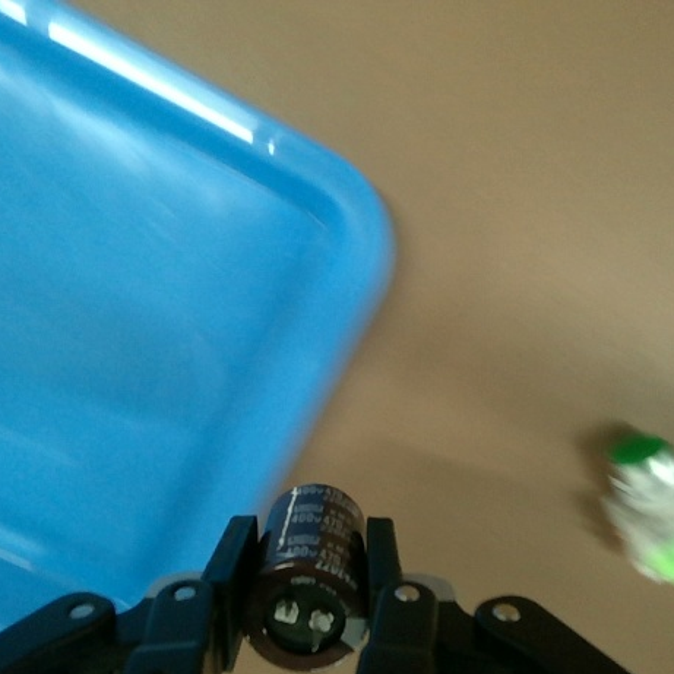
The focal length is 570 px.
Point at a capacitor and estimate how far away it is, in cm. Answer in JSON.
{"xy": [306, 603], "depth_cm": 13.0}
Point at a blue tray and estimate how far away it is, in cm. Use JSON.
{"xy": [130, 277], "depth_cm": 24.7}
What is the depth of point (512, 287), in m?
0.250
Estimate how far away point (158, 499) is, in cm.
27.2
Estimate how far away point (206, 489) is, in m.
0.267
